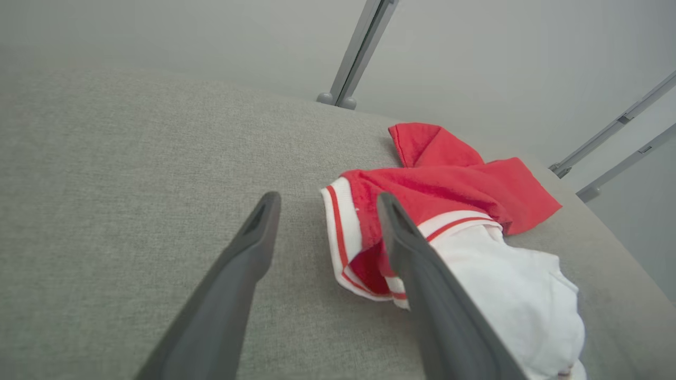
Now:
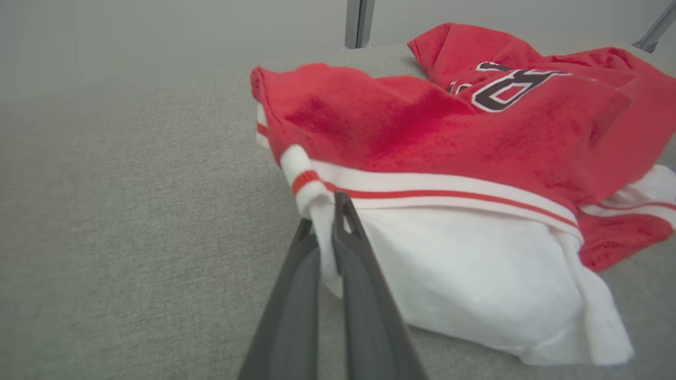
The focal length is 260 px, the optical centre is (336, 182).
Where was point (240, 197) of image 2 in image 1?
[206, 242]
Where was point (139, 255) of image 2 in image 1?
[84, 284]
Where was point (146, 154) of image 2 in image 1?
[114, 166]
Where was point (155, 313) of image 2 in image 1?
[91, 355]
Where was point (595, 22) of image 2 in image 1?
[529, 140]
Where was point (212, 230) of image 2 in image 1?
[170, 273]
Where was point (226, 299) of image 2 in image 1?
hidden
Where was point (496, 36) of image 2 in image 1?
[457, 148]
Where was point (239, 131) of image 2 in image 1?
[219, 168]
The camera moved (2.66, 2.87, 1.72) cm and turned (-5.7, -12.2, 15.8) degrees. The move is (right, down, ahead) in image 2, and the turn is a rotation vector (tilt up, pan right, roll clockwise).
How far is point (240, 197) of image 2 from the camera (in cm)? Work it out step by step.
In image 1: (206, 242)
Lens distortion: small
Corrected for the turn = (206, 242) rotated by (5.7, 12.2, -15.8) degrees = (286, 235)
Disparity in x = 286 - 240 = 46 px
Pixels from centre = 286 - 336 = -50 px
Depth = (focal length × move right - pixels from centre × move ahead) / disparity = (260 × 2.66 - (-50) × 1.72) / 46 = (691.6 - (-86)) / 46 = 777.6 / 46 = 16.9 cm
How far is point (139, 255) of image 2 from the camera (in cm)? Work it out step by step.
In image 1: (84, 284)
Lens distortion: too large to triangulate
Depth by eye ≈ 14.4 cm
